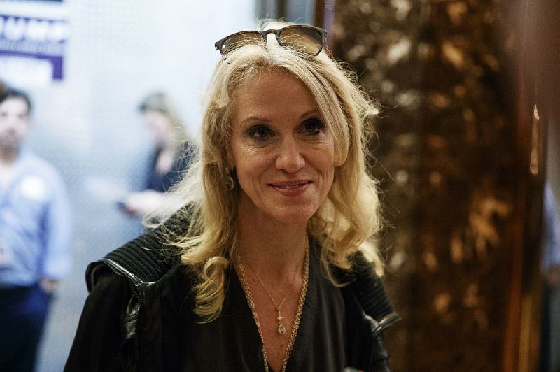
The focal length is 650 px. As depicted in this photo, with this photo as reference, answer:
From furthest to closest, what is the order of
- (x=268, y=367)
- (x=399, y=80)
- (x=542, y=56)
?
1. (x=399, y=80)
2. (x=268, y=367)
3. (x=542, y=56)

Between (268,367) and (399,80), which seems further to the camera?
(399,80)

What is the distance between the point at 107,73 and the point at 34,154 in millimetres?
483

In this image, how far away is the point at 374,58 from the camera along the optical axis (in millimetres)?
2773

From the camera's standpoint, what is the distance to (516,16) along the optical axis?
2.10 meters

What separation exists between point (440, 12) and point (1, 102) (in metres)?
1.88

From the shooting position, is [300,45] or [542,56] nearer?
[542,56]

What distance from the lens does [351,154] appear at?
5.38 ft

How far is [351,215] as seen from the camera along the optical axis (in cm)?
171

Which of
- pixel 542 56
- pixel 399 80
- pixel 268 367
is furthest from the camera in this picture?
pixel 399 80

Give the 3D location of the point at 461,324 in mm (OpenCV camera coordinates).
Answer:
(814, 619, 2906)

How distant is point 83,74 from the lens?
9.37ft

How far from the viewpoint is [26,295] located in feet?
8.84

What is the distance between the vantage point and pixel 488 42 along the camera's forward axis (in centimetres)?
283

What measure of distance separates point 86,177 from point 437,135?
1560 mm

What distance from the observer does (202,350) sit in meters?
1.45

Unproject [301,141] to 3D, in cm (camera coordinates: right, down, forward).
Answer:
(5, -10, 147)

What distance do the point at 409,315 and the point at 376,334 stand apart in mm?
1251

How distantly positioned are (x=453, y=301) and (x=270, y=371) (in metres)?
1.61

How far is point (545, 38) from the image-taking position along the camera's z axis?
0.93 metres

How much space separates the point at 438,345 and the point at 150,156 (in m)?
1.55

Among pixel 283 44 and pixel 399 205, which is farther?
pixel 399 205

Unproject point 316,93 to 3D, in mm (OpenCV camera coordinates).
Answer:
(83, -208, 1458)
